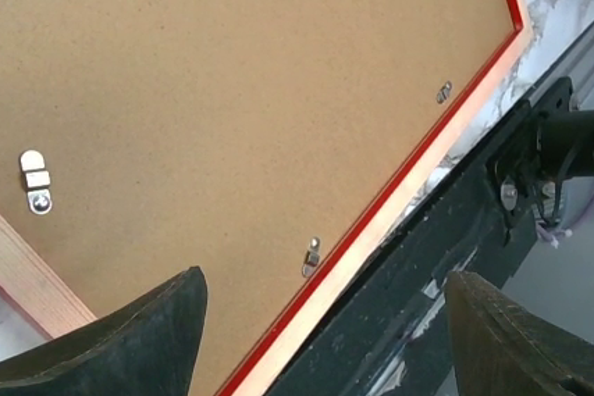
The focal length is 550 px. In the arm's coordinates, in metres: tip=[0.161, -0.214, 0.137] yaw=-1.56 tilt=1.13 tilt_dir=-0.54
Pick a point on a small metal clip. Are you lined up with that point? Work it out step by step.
Small metal clip: pixel (32, 161)
Where the gripper would land if lowered vertically: (134, 264)
Gap right in the image ≈ -0.039 m
Gap up in the image ≈ 0.039 m
Image right, in the arm's axes = (cos(yaw), sin(yaw)) = (cos(-1.56), sin(-1.56)) = (0.011, -1.000)
Image up, in the arm's axes = (-sin(yaw), cos(yaw)) = (1.000, 0.011)
Move = gap right × image right + gap up × image up = -0.039 × (0.011, -1.000) + 0.039 × (1.000, 0.011) = (0.039, 0.039) m
Target = tip + move = (0.161, -0.214) + (0.039, 0.039) = (0.200, -0.175) m
Distance to move = √(0.039² + 0.039²) = 0.055 m
Lined up (within 0.02 m)? 0.055 ≥ 0.02, so no
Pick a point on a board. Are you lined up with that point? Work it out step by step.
Board: pixel (224, 57)
Where the gripper would land if lowered vertically: (134, 264)
Gap right in the image ≈ 0.043 m
Gap up in the image ≈ 0.095 m
Image right, in the arm's axes = (cos(yaw), sin(yaw)) = (cos(-1.56), sin(-1.56)) = (0.011, -1.000)
Image up, in the arm's axes = (-sin(yaw), cos(yaw)) = (1.000, 0.011)
Move = gap right × image right + gap up × image up = 0.043 × (0.011, -1.000) + 0.095 × (1.000, 0.011) = (0.095, -0.042) m
Target = tip + move = (0.161, -0.214) + (0.095, -0.042) = (0.256, -0.256) m
Distance to move = √(0.095² + (-0.042)²) = 0.104 m
Lined up (within 0.02 m)? 0.104 ≥ 0.02, so no
